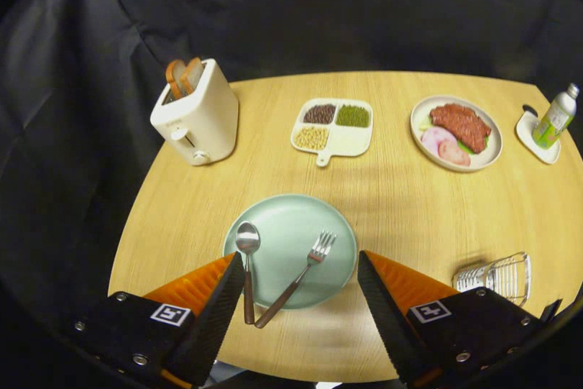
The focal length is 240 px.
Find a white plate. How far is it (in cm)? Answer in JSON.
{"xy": [347, 137], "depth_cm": 44.3}
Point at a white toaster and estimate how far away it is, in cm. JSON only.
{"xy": [194, 121], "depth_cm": 37.4}
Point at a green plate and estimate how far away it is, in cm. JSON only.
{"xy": [290, 218], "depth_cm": 36.5}
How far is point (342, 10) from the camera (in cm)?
49.5
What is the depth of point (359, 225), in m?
0.35
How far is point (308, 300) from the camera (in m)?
0.27
